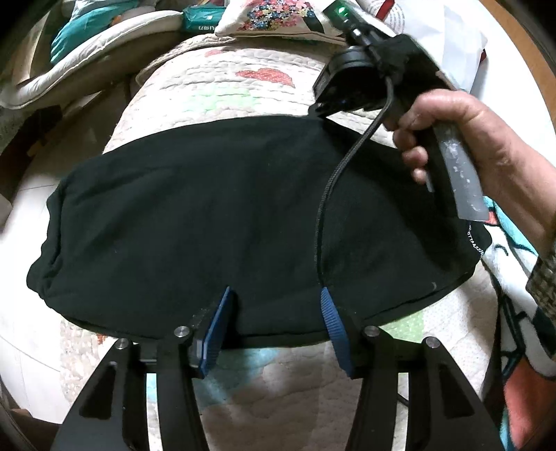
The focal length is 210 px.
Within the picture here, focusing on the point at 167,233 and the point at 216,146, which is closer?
the point at 167,233

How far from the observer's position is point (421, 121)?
113 millimetres

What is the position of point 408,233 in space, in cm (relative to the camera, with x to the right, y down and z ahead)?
(12.5, 0.0, 17.5)

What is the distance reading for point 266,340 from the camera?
0.116m

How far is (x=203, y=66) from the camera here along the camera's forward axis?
25.8 centimetres

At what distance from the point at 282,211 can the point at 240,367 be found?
0.108m

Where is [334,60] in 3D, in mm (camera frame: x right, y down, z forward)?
(44, -130, 118)

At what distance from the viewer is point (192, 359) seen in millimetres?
63

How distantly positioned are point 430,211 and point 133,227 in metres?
0.282

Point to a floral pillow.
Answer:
(274,17)

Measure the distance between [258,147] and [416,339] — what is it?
219 mm

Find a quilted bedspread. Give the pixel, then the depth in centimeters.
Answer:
(225, 90), 23.5 centimeters

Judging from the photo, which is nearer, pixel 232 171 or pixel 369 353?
pixel 369 353

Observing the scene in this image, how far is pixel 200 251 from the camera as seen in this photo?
4.99 inches

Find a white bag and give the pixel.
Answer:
(452,37)

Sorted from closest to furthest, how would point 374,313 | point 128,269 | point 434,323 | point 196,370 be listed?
point 196,370 < point 128,269 < point 374,313 < point 434,323

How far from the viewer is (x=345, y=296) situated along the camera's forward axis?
0.133 meters

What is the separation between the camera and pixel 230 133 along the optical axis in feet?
0.582

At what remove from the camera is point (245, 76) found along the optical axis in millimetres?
261

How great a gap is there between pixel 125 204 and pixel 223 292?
0.098 m
